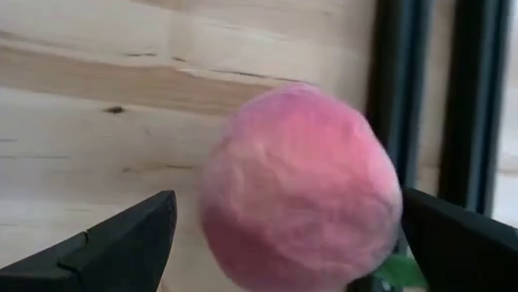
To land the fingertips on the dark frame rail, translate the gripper 103 millimetres to the right, 23 millimetres up and 93 millimetres forward.
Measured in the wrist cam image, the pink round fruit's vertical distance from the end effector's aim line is 15 millimetres up.
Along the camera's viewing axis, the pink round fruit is 83 millimetres out.
